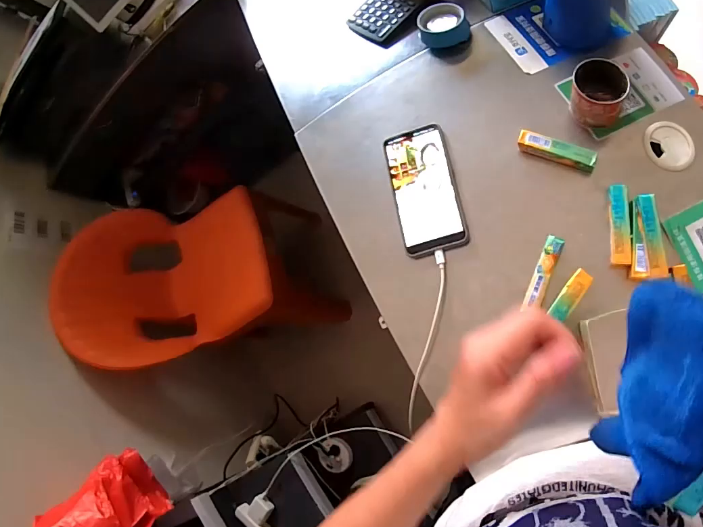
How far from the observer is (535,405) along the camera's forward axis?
219 millimetres

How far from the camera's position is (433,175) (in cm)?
48.1

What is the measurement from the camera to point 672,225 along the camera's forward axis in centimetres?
36.8

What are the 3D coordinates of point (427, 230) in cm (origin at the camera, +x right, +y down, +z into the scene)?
(8.5, -3.7, 47.1)

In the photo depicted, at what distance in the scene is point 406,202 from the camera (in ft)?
1.601

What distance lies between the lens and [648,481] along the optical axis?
138 mm

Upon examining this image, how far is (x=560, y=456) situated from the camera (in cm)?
34.9

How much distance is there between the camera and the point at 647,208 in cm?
35.2

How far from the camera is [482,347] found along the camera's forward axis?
23.7 cm

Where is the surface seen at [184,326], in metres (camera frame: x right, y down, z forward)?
(-0.439, 0.138, 1.010)

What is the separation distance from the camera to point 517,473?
34.9 cm

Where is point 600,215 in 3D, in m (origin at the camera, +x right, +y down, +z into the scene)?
(0.278, -0.065, 0.416)
